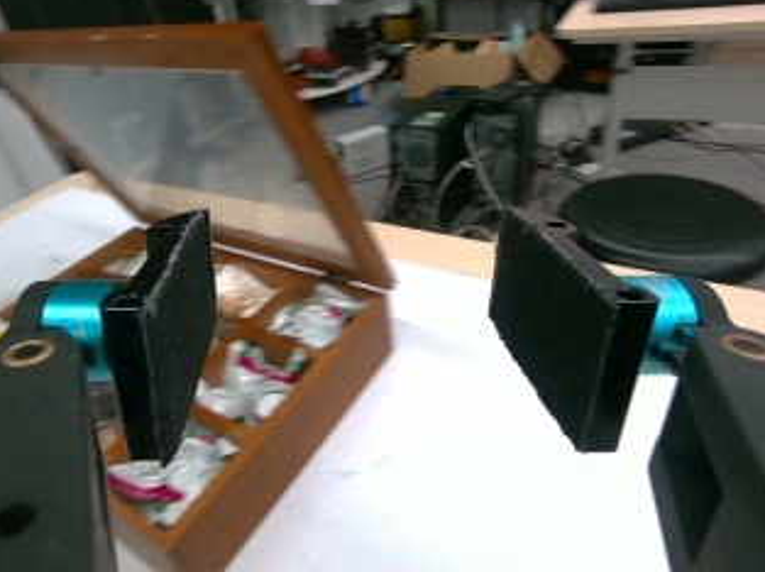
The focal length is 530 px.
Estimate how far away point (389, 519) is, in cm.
27.2
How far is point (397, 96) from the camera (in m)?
3.061
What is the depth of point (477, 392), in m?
0.330
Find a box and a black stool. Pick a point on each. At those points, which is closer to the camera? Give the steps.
Box: pixel (458, 59), depth ≈ 239.2 cm
Black stool: pixel (670, 223), depth ≈ 82.4 cm
Comparison: 82.4 < 239.2
Answer: black stool
